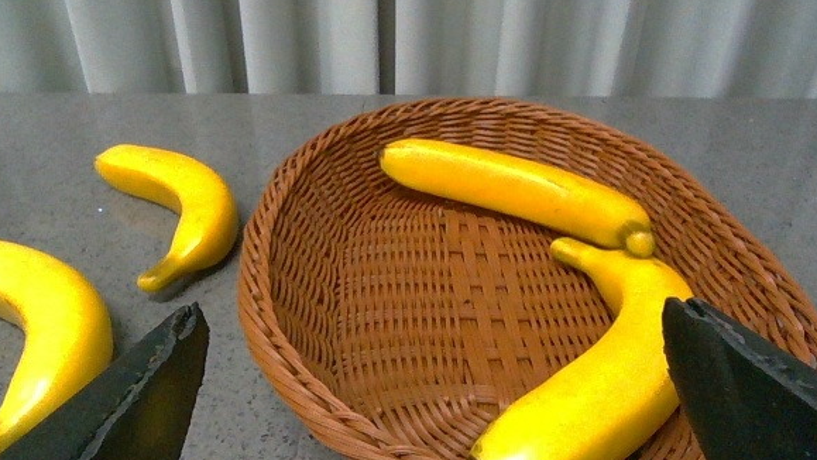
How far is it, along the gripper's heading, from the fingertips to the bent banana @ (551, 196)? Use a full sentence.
In the gripper's forward direction, the gap from the tips to the bent banana @ (551, 196) measures 9.2in.
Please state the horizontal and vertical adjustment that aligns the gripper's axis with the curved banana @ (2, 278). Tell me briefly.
It's 8.4in left and 5.0in down in the gripper's frame.
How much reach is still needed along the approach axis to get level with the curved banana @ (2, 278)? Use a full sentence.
To be level with the curved banana @ (2, 278), the gripper must still advance 6.6in.
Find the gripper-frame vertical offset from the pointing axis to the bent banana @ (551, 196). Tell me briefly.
Move the gripper 4.4in down.
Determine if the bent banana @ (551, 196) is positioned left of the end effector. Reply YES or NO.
NO
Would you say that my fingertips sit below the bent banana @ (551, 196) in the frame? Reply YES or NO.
YES.
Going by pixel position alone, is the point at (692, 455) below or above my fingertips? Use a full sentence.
In the image, the point at (692, 455) is below the fingertips.
